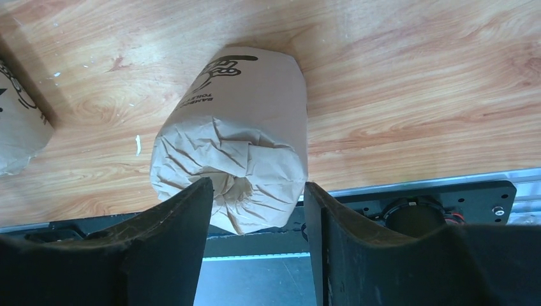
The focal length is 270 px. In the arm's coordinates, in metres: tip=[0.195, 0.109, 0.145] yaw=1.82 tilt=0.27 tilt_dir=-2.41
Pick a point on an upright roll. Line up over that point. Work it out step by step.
Upright roll: at (236, 127)
Spot straight below the gripper: (259, 172)
Offset right in the picture ≈ -0.013 m
Offset up in the picture ≈ 0.025 m
Picture right, in the arm's axes = (cos(yaw), sin(yaw)) = (cos(1.82), sin(1.82)) = (-0.247, 0.969)
Picture up, in the arm's axes = (-sin(yaw), cos(yaw)) = (-0.969, -0.247)
Move = offset right × picture right + offset up × picture up = -0.013 × (-0.247, 0.969) + 0.025 × (-0.969, -0.247) = (-0.021, -0.019) m
Goal = tip + move = (0.195, 0.109) + (-0.021, -0.019) = (0.174, 0.090) m
Distance to move = √((-0.021)² + (-0.019)²) = 0.028 m
Lined up before moving (within 0.02 m)? 0.028 ≥ 0.02, so no
